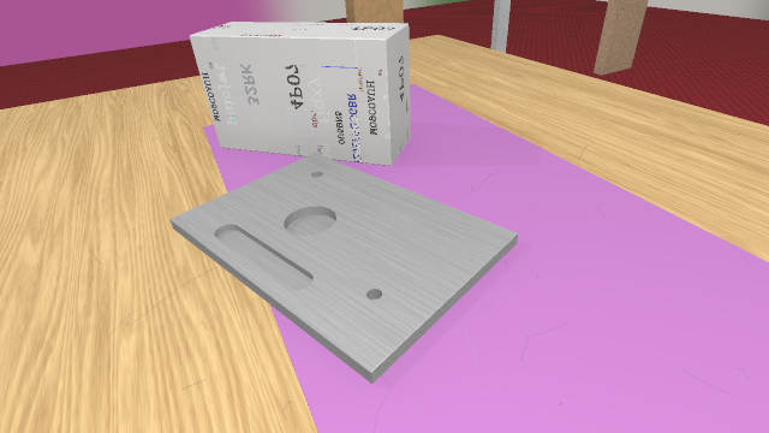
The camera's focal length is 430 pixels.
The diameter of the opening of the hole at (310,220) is 3.3 cm.
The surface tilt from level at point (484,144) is 0 degrees.
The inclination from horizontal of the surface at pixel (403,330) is 1 degree.
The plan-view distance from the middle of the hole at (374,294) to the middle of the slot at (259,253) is 7.6 cm.
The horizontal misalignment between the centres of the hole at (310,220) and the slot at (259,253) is 4.1 cm.
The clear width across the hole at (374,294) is 0.8 cm.
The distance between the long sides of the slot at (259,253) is 1.5 cm.
